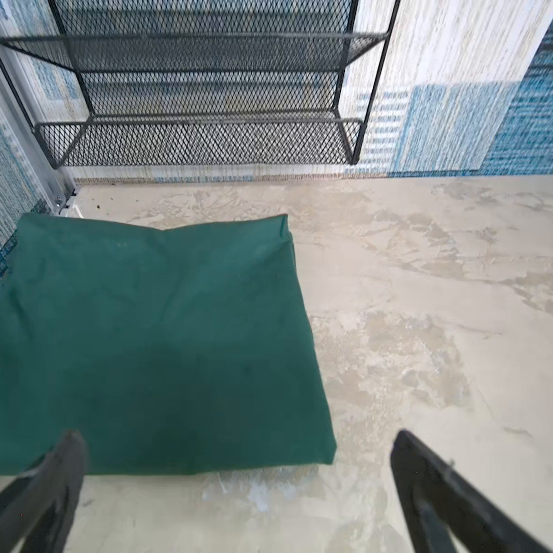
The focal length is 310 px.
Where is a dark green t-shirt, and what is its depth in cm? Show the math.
Location: (148, 336)
Edge pixels: (120, 223), (121, 474)
Size in pixels = √((121 - 120)² + (474 - 223)²) = 251 px
Physical size ≈ 21.9 cm
Distance from the camera = focal length × physical size / size in pixels = 310 × 21.9 / 251 = 27.0 cm
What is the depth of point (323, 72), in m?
0.371
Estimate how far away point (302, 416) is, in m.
0.204
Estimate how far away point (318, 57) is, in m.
0.362
